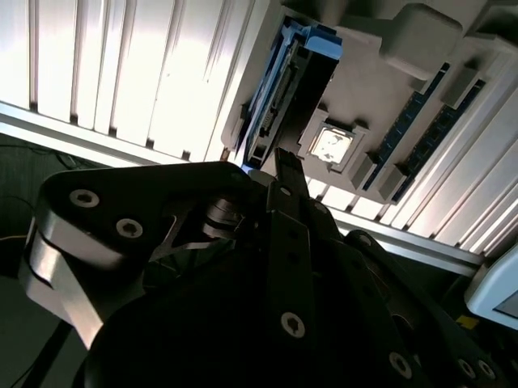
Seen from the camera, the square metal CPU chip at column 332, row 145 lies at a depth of 0.320 m.
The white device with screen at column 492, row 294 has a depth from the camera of 0.410 m.
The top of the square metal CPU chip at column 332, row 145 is 0.020 m above the table.
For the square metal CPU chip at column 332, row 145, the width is 0.035 m.
